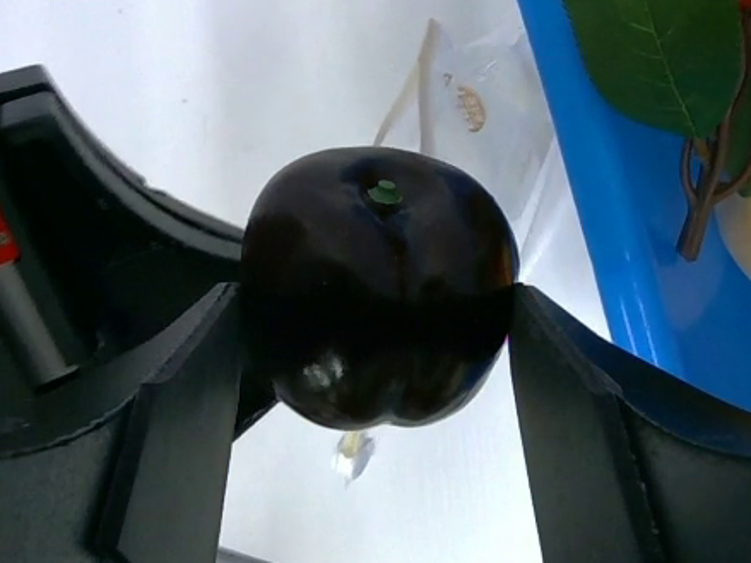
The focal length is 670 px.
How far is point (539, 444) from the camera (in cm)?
12.5
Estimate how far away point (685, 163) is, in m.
0.207
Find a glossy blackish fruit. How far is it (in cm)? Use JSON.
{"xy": [380, 257], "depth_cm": 13.5}
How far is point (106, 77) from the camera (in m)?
0.541
